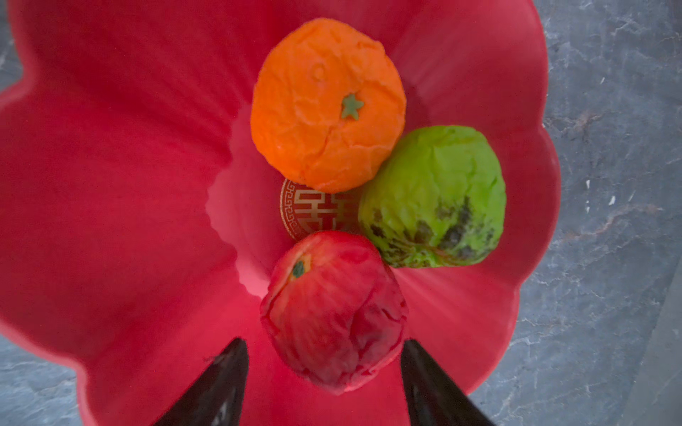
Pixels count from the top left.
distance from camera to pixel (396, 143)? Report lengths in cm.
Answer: 10.8 centimetres
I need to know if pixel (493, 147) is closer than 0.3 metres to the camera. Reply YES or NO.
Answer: YES
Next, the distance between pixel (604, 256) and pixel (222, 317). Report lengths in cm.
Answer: 37.5 centimetres
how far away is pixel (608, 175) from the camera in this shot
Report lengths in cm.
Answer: 23.6 centimetres
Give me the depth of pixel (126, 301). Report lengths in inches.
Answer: 3.9 inches
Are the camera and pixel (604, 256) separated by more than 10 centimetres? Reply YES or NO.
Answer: YES
